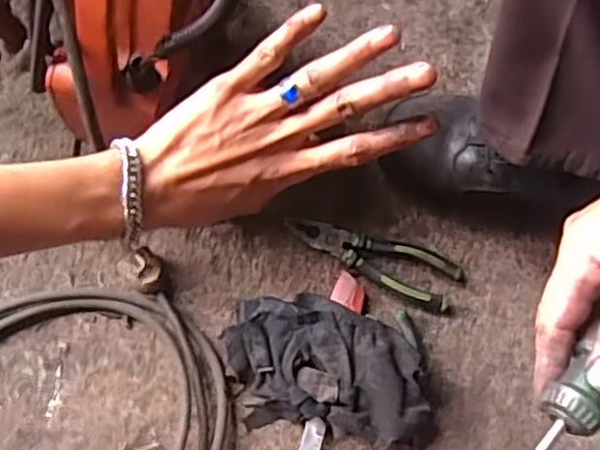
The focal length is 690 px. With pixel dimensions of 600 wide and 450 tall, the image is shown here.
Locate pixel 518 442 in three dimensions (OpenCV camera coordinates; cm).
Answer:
(20.6, 20.6, 66.3)

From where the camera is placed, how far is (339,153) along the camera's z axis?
0.391 metres

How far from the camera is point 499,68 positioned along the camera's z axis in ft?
1.710

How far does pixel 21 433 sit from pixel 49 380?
0.052m

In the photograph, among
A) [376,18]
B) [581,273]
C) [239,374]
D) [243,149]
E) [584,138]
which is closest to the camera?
[581,273]

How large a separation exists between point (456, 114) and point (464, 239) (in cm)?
12.5

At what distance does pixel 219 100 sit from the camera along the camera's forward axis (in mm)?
388

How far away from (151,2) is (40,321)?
1.104 feet

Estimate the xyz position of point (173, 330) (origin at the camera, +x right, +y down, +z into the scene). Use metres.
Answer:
(-0.122, 0.101, 0.660)

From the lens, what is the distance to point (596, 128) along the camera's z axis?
523mm

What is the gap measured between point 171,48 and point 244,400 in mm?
345

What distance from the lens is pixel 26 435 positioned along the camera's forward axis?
634 mm

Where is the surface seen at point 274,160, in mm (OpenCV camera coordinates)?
(-15, -37, 396)

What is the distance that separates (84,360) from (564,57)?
49.0 cm

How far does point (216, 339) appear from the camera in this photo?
664mm

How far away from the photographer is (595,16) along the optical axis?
46.3 cm

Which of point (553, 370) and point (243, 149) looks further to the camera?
point (243, 149)

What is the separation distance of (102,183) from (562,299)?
0.809 ft

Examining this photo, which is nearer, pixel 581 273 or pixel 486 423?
pixel 581 273

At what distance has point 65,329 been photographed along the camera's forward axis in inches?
25.85

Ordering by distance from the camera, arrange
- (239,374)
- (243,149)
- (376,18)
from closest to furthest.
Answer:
(243,149)
(239,374)
(376,18)

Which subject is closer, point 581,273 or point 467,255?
point 581,273

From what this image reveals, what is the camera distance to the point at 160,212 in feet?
1.306
